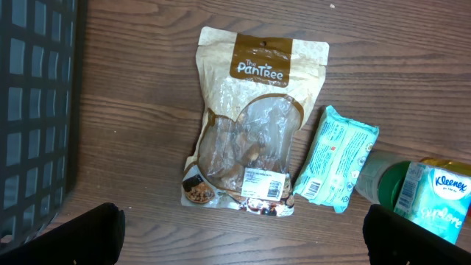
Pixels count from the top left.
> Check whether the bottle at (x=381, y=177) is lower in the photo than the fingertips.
No.
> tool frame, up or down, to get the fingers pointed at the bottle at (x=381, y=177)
Down.
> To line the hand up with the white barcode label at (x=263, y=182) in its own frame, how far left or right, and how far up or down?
3.3 cm right / 10.7 cm down.
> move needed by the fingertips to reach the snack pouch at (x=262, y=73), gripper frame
3.0 cm right / 1.2 cm up / 20.9 cm forward.
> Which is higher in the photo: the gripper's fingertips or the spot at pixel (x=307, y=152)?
The spot at pixel (x=307, y=152).
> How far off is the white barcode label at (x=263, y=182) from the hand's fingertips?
19.5 cm.
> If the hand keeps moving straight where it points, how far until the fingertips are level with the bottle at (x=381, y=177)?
14.6 cm.
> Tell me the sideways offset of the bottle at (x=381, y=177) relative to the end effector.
16.3 cm right.
